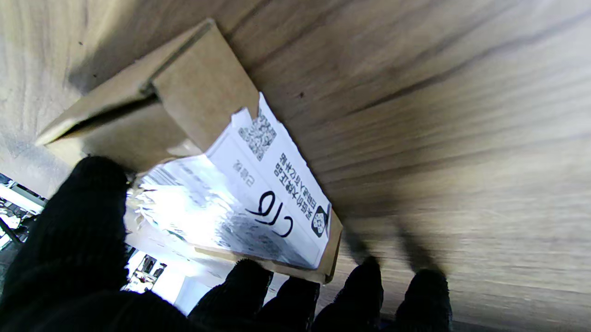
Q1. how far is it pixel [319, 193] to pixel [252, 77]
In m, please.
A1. 0.050

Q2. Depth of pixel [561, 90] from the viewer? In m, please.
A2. 0.052

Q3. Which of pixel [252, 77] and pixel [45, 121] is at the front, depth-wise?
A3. pixel [252, 77]

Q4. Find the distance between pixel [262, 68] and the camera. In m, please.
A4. 0.076

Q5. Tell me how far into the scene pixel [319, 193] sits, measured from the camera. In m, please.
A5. 0.100

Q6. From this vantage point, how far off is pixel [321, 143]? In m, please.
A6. 0.093

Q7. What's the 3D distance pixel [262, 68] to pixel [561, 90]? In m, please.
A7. 0.071

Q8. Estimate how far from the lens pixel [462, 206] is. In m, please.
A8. 0.091

